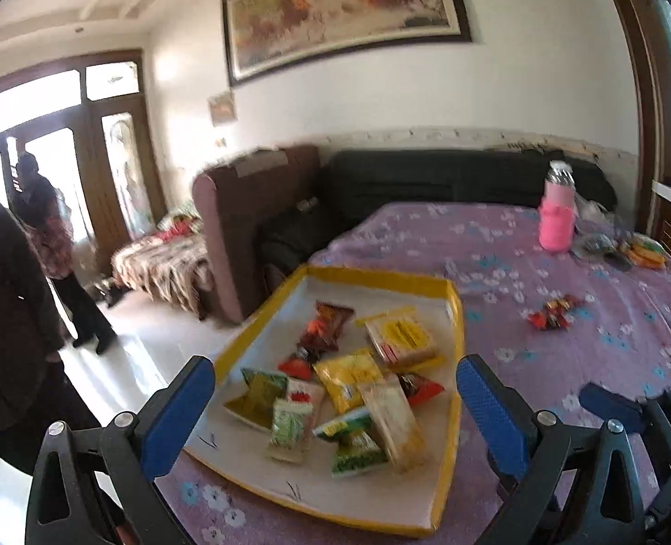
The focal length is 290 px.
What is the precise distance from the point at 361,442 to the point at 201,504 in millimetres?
143

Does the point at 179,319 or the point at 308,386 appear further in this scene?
the point at 179,319

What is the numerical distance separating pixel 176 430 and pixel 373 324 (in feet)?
0.884

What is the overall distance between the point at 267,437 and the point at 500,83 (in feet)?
6.347

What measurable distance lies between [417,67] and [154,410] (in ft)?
6.396

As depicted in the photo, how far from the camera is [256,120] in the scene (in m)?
2.029

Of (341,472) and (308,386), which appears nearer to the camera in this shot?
(341,472)

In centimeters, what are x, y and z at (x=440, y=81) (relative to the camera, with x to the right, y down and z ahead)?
(64.1, -116.5, 138.6)

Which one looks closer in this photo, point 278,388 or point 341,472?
point 341,472

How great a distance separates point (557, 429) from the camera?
2.02 inches

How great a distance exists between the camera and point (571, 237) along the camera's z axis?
1.471 ft

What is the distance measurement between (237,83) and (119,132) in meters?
1.477

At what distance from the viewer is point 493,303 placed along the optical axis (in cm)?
36.4

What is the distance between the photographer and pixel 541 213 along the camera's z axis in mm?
475

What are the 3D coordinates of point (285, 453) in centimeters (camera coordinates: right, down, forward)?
(-4.0, 14.7, 19.7)

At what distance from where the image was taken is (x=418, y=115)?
5.104 feet

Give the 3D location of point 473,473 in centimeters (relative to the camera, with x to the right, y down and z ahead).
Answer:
(11.0, 16.0, 16.8)

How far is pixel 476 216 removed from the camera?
2.208ft

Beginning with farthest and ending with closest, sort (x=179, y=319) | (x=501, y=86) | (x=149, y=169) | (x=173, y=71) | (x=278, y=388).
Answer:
1. (x=149, y=169)
2. (x=173, y=71)
3. (x=179, y=319)
4. (x=501, y=86)
5. (x=278, y=388)

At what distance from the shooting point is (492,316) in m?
0.339

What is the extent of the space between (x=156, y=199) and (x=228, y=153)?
47.08 inches

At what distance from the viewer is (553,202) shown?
436 mm

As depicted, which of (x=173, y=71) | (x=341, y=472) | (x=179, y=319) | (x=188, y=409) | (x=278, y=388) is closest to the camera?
(x=188, y=409)
